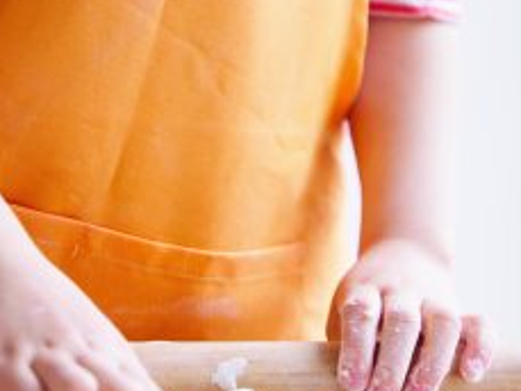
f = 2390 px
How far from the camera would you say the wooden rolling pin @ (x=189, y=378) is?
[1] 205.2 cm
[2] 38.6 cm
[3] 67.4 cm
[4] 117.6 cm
4
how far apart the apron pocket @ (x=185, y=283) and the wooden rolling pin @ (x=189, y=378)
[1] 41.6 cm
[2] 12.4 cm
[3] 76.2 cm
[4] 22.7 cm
2
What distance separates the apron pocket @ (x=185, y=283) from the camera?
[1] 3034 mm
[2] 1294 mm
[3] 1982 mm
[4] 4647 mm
2
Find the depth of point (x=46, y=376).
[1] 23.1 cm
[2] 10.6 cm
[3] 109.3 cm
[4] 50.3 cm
3
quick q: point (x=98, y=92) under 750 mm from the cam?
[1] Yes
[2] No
2
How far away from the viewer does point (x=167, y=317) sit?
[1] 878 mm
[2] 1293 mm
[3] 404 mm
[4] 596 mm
2
